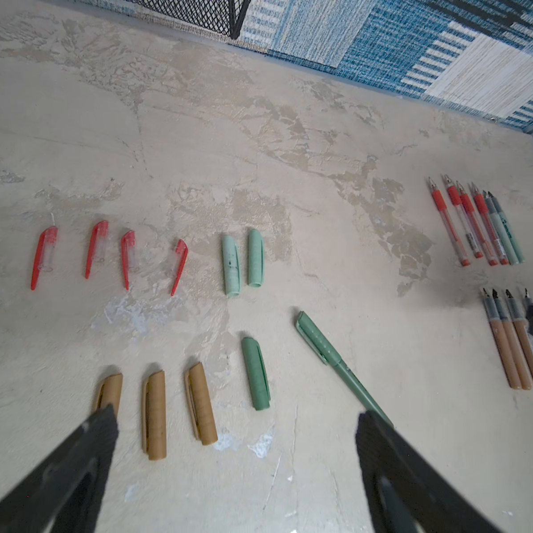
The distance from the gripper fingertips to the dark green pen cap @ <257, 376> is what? Approx. 0.177 metres
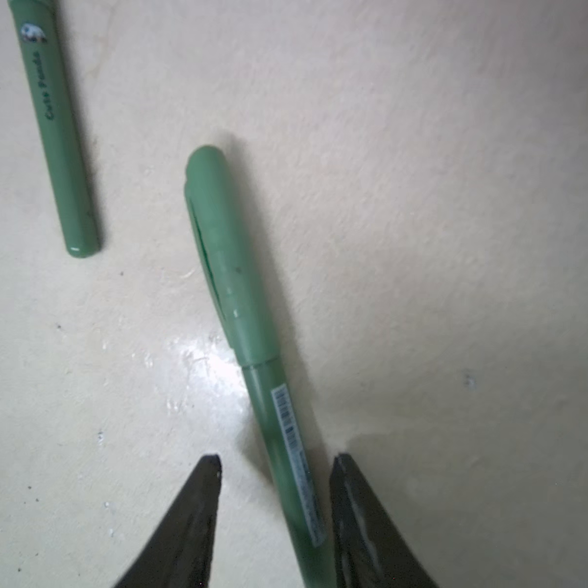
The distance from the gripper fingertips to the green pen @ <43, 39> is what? Approx. 0.149 metres
